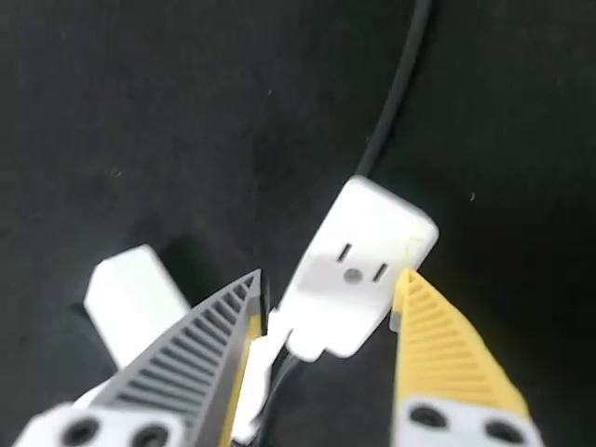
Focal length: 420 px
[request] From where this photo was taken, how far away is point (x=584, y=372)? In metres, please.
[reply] It's about 0.124 m away.
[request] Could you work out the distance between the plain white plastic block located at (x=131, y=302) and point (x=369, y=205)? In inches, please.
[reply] About 3.7 in apart.
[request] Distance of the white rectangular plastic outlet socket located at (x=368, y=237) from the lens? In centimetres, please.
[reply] Roughly 12.7 cm.
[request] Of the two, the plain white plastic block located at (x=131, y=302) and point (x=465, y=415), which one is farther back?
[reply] The plain white plastic block located at (x=131, y=302) is farther.
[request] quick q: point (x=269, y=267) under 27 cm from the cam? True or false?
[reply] true
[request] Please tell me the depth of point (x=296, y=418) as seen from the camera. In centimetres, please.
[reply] That's 15.5 cm.
